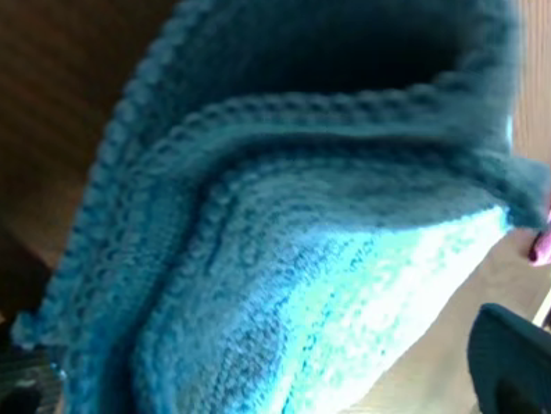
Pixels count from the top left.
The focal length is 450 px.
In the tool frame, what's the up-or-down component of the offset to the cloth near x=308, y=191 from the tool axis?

37 mm up

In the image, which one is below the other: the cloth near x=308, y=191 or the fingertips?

the fingertips

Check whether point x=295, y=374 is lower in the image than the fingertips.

yes

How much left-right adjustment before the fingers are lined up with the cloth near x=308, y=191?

8 mm to the right

